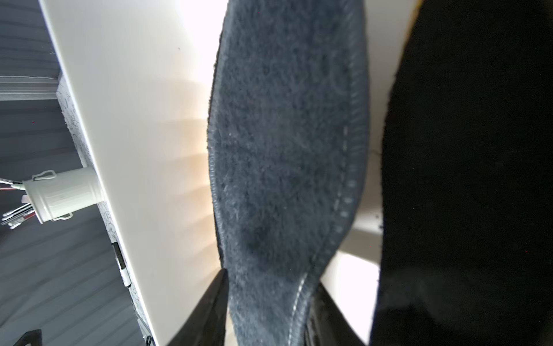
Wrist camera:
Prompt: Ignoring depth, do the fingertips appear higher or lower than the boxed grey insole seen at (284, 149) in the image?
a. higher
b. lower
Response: b. lower

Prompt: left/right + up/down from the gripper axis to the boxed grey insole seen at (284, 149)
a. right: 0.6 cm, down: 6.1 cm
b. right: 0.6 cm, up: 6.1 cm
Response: b. right: 0.6 cm, up: 6.1 cm

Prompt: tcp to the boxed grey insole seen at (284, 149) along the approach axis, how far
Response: 0.8 cm

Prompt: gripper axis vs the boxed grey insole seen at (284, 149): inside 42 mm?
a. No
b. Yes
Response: a. No

